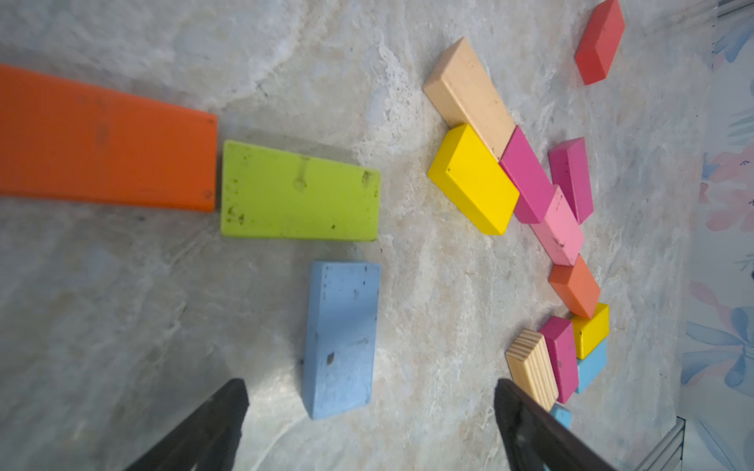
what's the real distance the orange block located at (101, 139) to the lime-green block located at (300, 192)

Estimated: 5.3cm.

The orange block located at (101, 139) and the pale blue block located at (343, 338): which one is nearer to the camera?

The orange block is nearer the lens.

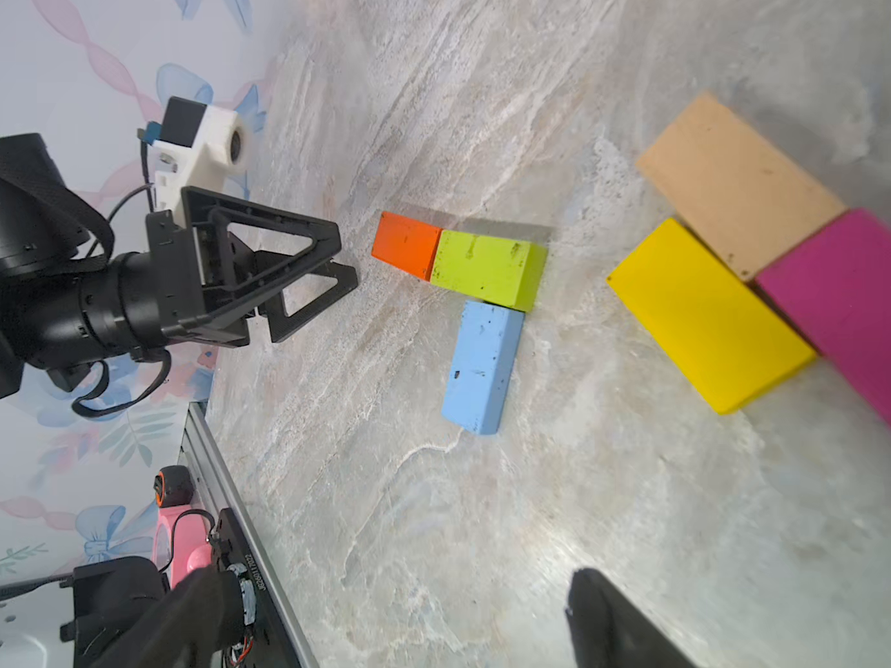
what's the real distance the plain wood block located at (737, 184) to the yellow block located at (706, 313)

Estimated: 4.1cm.

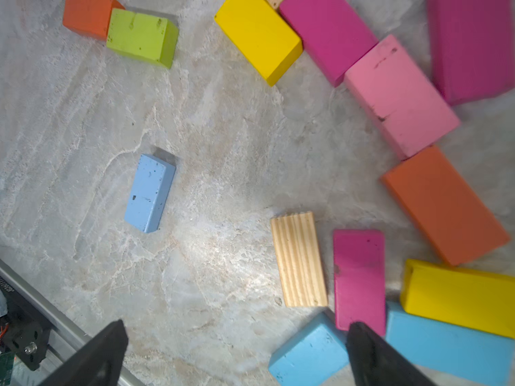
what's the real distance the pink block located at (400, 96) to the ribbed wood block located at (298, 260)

Estimated: 11.1cm.

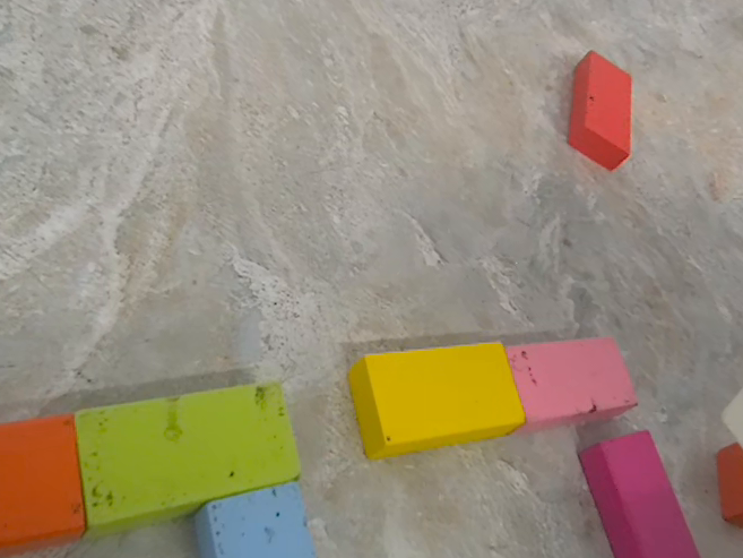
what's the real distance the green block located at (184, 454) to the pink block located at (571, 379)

Estimated: 14.7cm.

